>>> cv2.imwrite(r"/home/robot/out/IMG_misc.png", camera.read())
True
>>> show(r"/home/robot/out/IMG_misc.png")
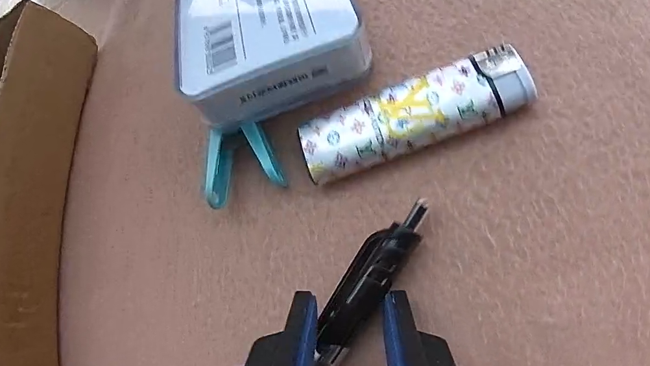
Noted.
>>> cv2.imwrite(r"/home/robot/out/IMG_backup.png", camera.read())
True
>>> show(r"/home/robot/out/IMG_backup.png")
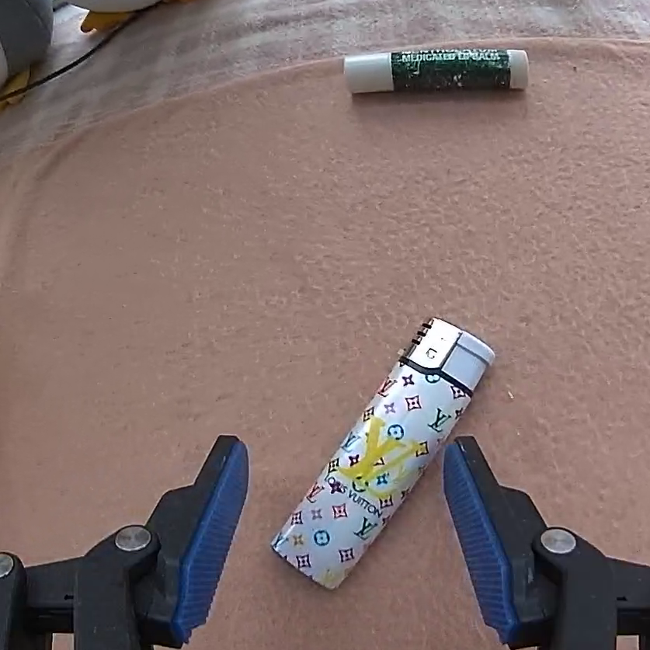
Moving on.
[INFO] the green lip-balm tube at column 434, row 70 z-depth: 0.160 metres
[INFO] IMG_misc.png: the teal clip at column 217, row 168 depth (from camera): 0.146 metres
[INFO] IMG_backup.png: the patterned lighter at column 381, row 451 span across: 0.023 metres
